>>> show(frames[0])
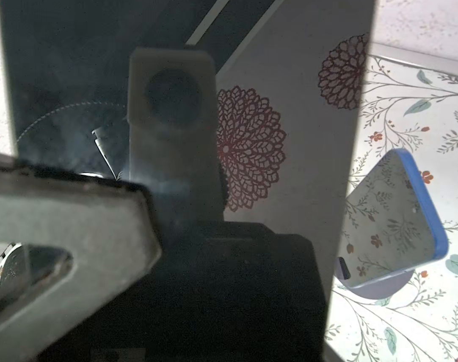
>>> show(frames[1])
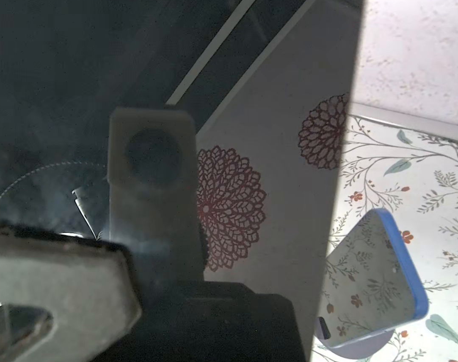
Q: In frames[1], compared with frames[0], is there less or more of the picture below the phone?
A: less
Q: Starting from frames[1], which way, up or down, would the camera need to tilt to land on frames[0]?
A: down
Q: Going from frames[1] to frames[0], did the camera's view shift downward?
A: yes
